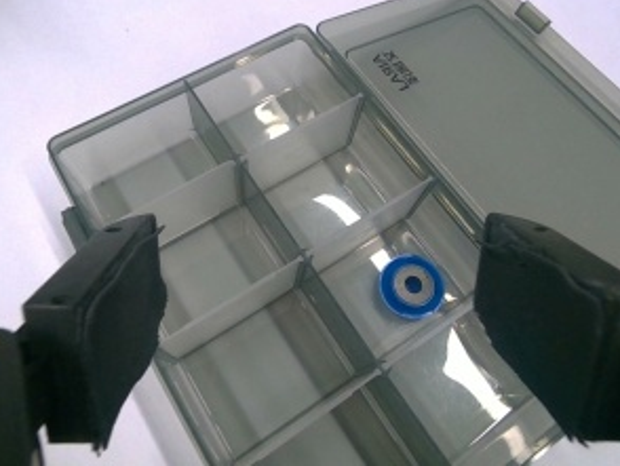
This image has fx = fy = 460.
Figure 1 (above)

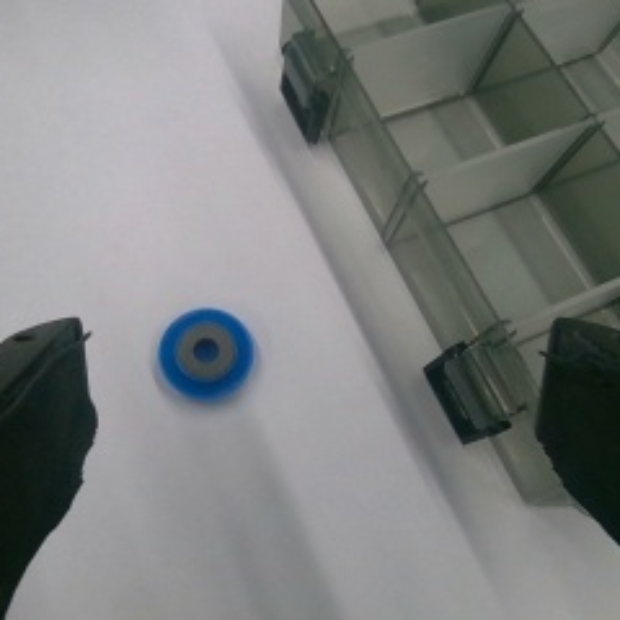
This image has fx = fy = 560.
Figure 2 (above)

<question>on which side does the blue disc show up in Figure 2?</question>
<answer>Left.</answer>
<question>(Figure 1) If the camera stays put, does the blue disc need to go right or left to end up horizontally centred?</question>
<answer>Left.</answer>
